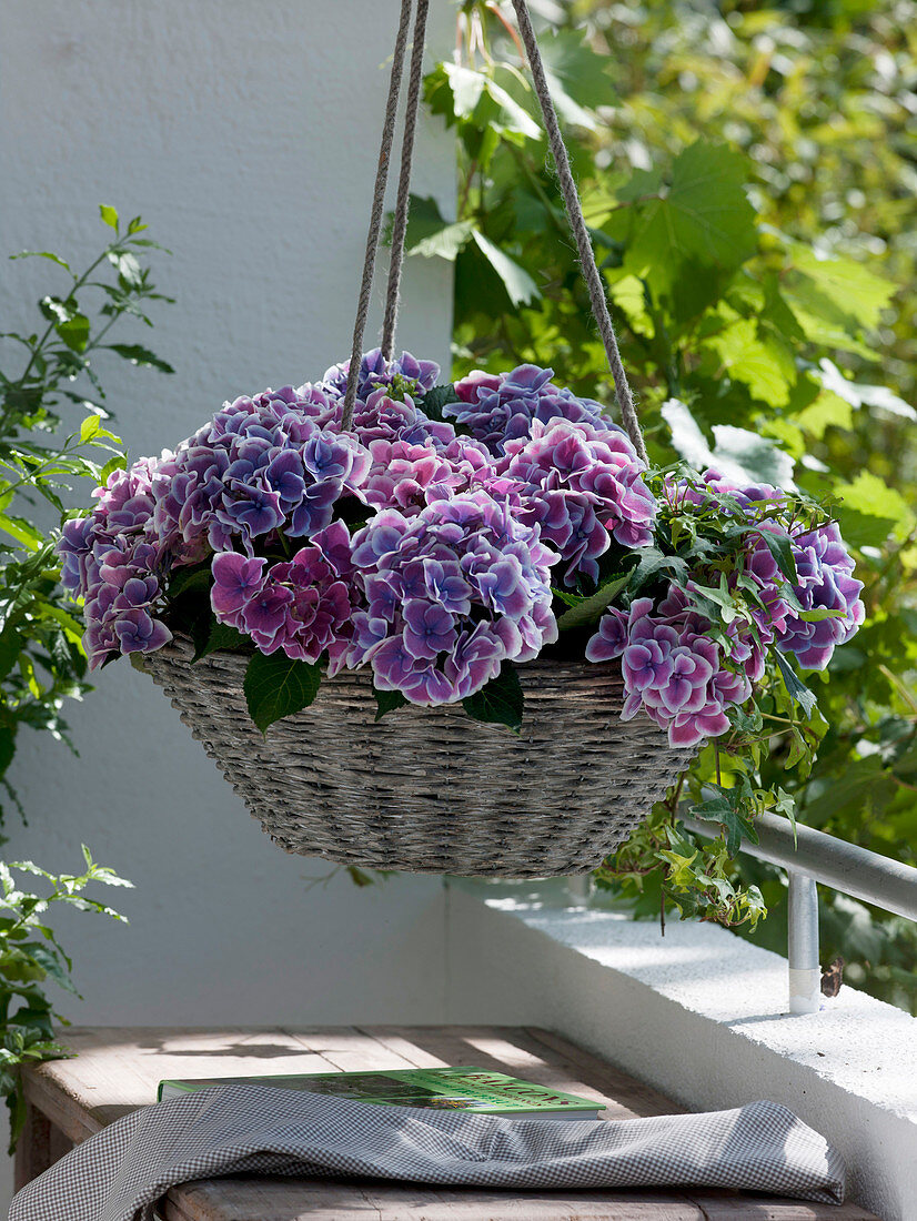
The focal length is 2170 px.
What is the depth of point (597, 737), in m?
1.604
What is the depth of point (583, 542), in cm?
158.9
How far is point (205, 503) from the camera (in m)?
1.595
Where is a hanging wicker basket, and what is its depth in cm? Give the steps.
Position in the image: (434, 769)
Opposite edges: (194, 735), (663, 794)
Size in pixels = √((663 − 194)² + (794 − 735)²) = 473 px
Physical size ≈ 35.3 cm
Distance from the camera = focal length × physical size / size in pixels = 2170 × 35.3 / 473 = 161.9 cm
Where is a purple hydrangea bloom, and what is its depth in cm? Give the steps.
Position in the image: (449, 596)
Opposite edges: (373, 669), (524, 525)
Size in pixels = √((524 − 373)² + (669 − 525)²) = 209 px
Physical size ≈ 14.4 cm
Distance from the camera = focal length × physical size / size in pixels = 2170 × 14.4 / 209 = 149.5 cm
